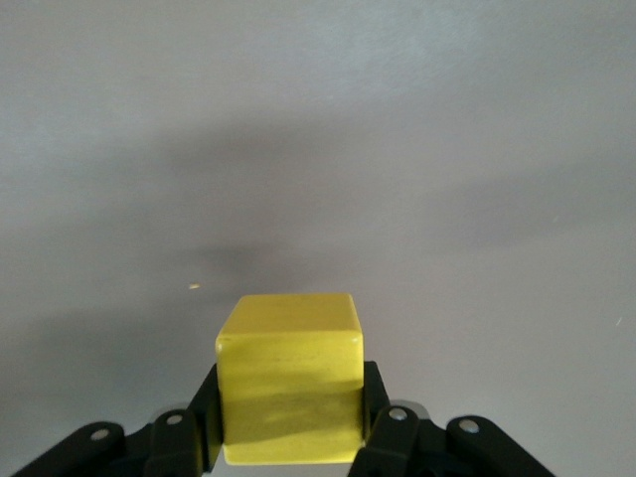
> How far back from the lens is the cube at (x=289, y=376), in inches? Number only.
5.0
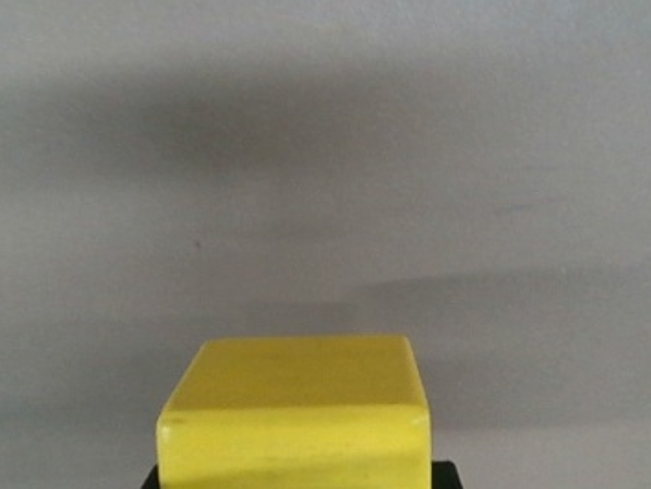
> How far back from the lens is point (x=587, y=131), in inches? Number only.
7.5
